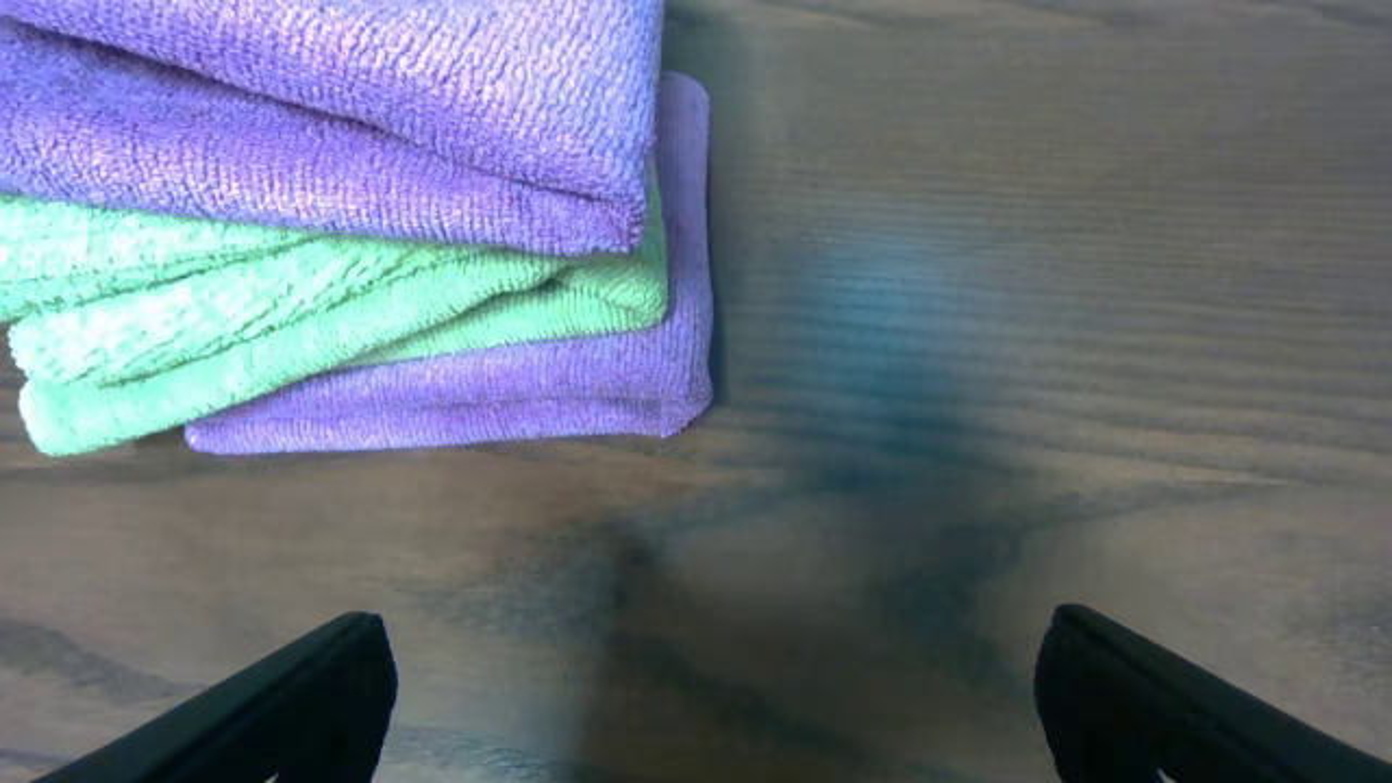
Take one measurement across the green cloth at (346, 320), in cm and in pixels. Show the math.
True size ≈ 14.4 cm
Endpoints: (16, 325), (662, 316)
Size in pixels = √((662 − 16)² + (325 − 316)²) = 646 px
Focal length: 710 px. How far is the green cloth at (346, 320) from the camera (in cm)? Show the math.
Depth = focal length × true size / size in pixels = 710 × 14.4 / 646 = 15.8 cm
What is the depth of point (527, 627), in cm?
17.6
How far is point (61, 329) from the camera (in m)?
0.153
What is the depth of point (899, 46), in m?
0.263
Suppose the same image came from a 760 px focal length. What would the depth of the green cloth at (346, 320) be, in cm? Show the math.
Depth = focal length × true size / size in pixels = 760 × 14.4 / 646 = 16.9 cm
